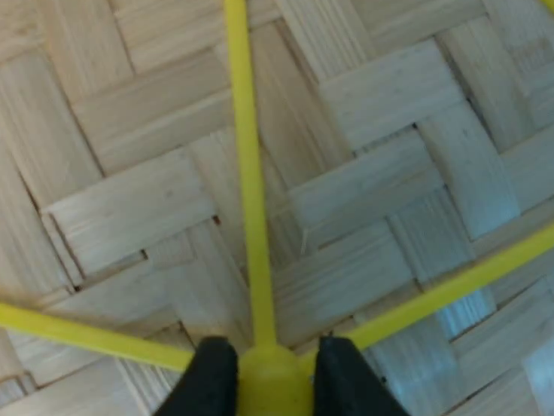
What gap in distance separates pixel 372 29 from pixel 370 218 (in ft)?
0.12

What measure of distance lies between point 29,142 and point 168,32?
0.106 feet

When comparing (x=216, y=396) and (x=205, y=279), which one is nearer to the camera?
(x=216, y=396)

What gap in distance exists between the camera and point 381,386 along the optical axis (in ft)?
0.32

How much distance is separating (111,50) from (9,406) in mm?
68

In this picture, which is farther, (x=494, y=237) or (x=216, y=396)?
(x=494, y=237)

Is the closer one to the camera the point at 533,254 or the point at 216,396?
the point at 216,396

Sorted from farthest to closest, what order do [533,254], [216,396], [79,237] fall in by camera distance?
[533,254], [79,237], [216,396]

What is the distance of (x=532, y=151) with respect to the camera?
14.3cm

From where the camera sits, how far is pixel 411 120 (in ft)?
0.44

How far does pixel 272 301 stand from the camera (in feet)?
0.41

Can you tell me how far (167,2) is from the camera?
12.7cm

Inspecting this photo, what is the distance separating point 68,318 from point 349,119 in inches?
2.52

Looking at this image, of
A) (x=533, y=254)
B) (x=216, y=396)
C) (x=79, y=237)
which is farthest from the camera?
(x=533, y=254)

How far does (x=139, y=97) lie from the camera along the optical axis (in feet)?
0.41

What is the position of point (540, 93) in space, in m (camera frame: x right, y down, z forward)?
(0.055, -0.024, 0.145)

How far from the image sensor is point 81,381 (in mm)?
123

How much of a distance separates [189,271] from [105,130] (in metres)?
0.03

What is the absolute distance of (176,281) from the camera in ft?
0.40

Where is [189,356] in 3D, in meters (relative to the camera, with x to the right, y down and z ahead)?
(-0.016, 0.027, 0.123)

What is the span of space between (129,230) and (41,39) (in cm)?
3.9

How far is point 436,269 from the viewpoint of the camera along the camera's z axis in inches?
5.27

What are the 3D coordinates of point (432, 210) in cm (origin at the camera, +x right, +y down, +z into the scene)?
(3.0, 0.1, 13.4)
